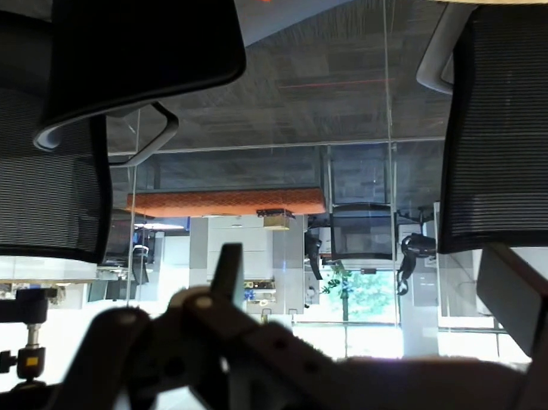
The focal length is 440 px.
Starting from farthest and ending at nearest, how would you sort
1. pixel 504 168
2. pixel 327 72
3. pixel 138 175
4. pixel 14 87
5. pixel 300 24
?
pixel 138 175 > pixel 327 72 > pixel 300 24 > pixel 14 87 > pixel 504 168

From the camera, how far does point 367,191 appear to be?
15.153 ft

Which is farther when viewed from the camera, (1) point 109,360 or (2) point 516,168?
(2) point 516,168

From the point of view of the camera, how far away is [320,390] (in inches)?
3.03

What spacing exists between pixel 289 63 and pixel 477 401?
239.4 centimetres

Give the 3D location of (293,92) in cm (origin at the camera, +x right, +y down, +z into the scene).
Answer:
(12.3, -70.3, 273.5)

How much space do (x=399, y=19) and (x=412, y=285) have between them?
348.0cm

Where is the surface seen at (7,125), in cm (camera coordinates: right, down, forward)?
(-77.6, -23.3, 128.5)

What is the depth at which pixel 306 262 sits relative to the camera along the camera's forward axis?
16.841 feet

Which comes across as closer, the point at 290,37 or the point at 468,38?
the point at 468,38

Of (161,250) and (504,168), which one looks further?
(161,250)

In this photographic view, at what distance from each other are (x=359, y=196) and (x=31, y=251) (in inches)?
145.08

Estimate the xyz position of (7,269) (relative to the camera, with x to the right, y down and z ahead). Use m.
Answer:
(-2.509, 0.613, 4.140)

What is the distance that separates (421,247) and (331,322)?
1.33m

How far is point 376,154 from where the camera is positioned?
3933 mm

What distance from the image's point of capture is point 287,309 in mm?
5119

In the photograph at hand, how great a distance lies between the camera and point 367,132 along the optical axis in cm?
349.3

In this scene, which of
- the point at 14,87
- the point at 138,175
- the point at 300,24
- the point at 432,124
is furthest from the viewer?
the point at 138,175

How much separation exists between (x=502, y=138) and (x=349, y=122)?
2.45m

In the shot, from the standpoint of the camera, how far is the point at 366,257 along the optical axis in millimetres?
4035

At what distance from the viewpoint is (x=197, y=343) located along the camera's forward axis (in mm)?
111

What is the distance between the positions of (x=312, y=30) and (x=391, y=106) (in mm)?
1099

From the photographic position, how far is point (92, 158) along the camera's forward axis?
1451mm
